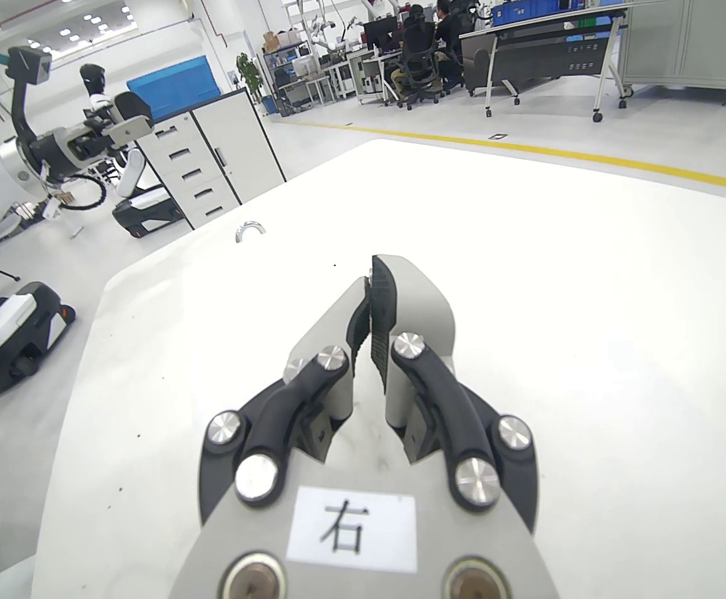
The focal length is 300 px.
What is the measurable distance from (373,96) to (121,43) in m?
4.339

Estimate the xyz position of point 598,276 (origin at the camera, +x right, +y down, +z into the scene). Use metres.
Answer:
(0.169, -0.016, 0.209)

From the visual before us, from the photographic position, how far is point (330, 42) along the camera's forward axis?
5.032 meters

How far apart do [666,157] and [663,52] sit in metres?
1.315

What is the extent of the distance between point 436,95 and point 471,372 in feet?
16.668

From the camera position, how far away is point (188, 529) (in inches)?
6.75

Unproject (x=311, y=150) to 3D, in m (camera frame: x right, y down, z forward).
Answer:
(-0.620, -1.884, 3.592)

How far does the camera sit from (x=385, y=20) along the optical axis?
4.054m

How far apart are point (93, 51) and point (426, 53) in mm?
5345

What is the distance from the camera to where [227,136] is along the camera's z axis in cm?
176.0

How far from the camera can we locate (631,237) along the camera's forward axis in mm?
223

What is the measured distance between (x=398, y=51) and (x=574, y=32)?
9.347ft

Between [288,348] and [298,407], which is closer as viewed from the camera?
[298,407]

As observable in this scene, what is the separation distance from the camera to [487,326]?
0.683ft

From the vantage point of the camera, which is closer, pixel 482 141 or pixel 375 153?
pixel 375 153

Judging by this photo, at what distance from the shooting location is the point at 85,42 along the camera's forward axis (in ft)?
12.948

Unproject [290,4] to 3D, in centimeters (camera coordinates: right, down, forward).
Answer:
(-123.4, -504.0, 443.0)

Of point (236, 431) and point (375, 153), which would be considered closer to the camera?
point (236, 431)

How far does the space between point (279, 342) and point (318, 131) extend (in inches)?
188.99

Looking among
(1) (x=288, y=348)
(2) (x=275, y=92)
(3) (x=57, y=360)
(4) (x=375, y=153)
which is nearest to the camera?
(1) (x=288, y=348)

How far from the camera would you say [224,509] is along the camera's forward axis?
55 millimetres

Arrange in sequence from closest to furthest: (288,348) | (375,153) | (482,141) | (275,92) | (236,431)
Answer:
(236,431) → (288,348) → (375,153) → (482,141) → (275,92)

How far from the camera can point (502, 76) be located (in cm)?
277.9
